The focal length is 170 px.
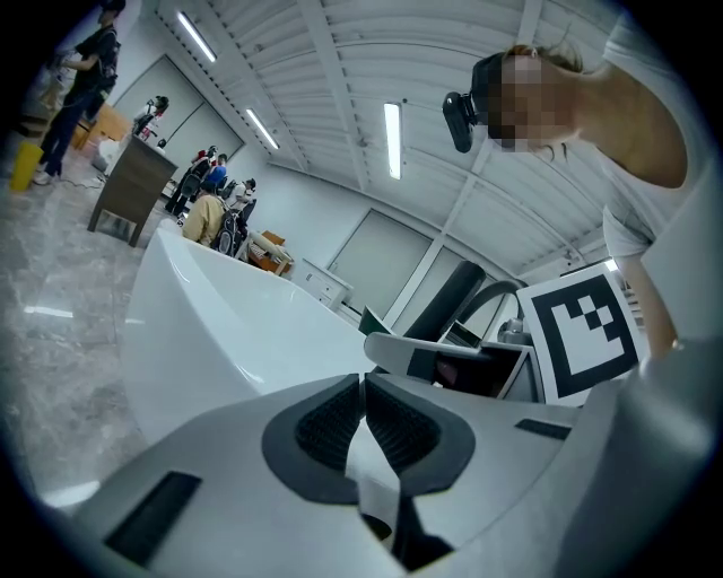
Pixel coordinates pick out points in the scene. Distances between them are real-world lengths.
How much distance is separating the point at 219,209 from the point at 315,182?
12.431 feet

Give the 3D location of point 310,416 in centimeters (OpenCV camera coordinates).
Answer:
(-2.4, 6.1, 7.1)

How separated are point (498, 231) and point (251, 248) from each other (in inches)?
185.98

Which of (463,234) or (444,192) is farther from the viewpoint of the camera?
(463,234)

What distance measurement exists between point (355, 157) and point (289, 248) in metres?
2.425

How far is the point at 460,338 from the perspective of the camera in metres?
3.014

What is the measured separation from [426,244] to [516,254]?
5.827 feet

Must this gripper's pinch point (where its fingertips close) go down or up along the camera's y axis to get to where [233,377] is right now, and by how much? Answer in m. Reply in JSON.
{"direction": "down", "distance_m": 0.042}

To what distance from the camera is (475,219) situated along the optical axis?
251.8 cm

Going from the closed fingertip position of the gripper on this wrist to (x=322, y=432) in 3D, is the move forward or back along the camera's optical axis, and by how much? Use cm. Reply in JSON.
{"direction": "back", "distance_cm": 3.7}

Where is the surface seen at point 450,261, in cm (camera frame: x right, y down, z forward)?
(182.8, -59.9, 320.4)

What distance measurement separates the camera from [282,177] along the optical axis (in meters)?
4.168

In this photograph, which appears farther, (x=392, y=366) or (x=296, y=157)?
(x=296, y=157)

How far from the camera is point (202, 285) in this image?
0.247 meters

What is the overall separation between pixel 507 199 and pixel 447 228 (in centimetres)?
127.3

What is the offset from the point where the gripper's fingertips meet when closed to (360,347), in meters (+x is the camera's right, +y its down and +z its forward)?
(-0.004, 0.212, 0.668)

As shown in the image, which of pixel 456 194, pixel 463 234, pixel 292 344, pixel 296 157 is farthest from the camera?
pixel 296 157

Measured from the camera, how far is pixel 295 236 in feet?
12.540

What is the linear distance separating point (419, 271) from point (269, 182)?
4910 millimetres

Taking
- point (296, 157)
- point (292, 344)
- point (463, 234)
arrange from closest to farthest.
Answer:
1. point (292, 344)
2. point (463, 234)
3. point (296, 157)

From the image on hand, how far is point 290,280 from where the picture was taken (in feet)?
10.088

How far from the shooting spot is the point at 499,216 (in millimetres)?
2075

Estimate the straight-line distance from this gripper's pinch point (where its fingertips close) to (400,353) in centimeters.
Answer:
2.7

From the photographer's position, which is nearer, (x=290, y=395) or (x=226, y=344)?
(x=290, y=395)

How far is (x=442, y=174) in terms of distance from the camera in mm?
2148

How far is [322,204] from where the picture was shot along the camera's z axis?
383.4 cm

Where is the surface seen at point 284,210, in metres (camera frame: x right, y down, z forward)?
(-1.971, -2.090, 3.984)
